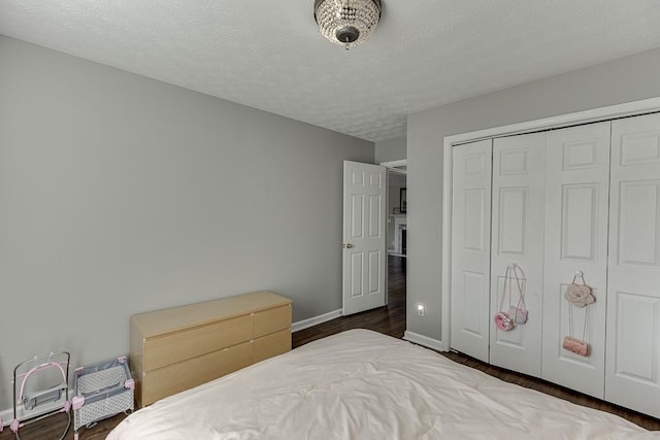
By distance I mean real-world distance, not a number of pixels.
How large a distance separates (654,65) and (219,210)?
3455 mm

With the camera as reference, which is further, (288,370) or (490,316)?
(490,316)

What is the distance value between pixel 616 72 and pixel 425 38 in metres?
1.45

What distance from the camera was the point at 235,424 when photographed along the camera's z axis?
43.8 inches

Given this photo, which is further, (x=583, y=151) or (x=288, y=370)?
(x=583, y=151)

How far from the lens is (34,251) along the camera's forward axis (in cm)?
201

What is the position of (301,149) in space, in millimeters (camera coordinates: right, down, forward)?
(-336, -831, 3576)

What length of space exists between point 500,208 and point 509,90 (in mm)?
1024

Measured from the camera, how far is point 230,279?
297 cm

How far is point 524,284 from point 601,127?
133cm

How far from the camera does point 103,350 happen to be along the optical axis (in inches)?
89.9

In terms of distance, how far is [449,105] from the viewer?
300cm

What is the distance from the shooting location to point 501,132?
2652 millimetres

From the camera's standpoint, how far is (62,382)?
2.10 m

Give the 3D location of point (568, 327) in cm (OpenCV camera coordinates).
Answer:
(186, 84, 236)

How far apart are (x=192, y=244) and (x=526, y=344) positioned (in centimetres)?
303

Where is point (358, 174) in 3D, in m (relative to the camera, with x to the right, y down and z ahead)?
(0.38, -0.61, 4.05)

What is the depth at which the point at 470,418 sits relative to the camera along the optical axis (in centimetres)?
116

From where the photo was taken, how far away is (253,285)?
3.15 meters

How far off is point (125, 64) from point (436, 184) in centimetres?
287

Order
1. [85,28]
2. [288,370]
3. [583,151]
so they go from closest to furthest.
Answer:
[288,370]
[85,28]
[583,151]

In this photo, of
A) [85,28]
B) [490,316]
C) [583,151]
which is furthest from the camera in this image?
[490,316]

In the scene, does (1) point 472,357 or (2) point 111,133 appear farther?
(1) point 472,357
